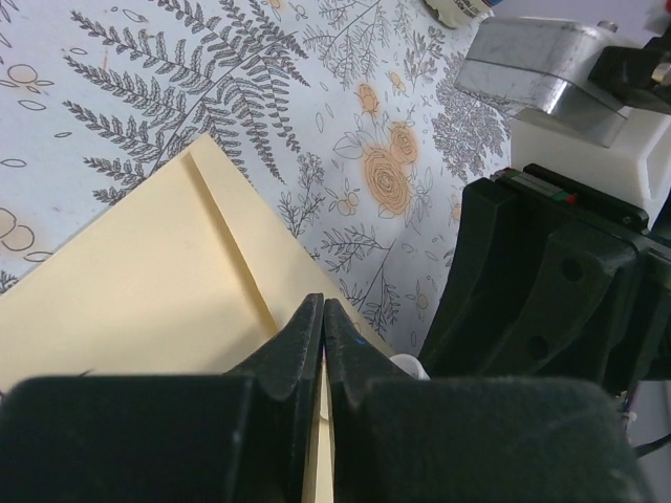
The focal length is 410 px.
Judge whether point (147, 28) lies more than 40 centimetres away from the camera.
no
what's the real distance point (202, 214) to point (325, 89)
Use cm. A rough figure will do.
12 centimetres
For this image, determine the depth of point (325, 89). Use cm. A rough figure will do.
24 centimetres
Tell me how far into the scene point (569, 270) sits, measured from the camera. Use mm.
132 millimetres
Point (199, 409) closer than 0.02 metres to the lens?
no
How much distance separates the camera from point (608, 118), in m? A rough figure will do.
0.12 metres
